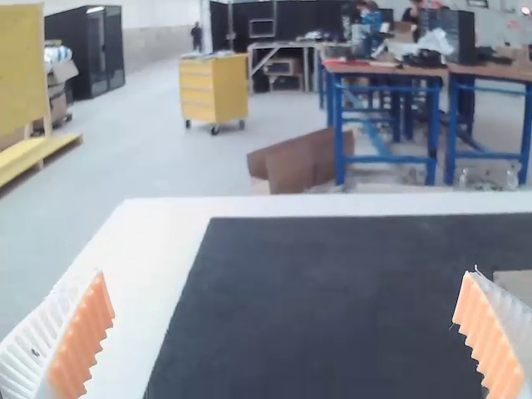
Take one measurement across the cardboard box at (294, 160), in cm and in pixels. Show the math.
Real size ≈ 33.9 cm
Endpoints: (288, 140), (303, 190)
Size in pixels = √((303 − 288)² + (190 − 140)²) = 52 px
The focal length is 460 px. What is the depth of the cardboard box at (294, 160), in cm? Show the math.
Depth = focal length × real size ÷ size in pixels = 460 × 33.9 ÷ 52 = 299.9 cm
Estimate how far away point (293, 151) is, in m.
2.94
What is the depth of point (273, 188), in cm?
281.5
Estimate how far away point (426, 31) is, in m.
3.20
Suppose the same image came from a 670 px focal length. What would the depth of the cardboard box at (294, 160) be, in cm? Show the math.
Depth = focal length × real size ÷ size in pixels = 670 × 33.9 ÷ 52 = 436.8 cm
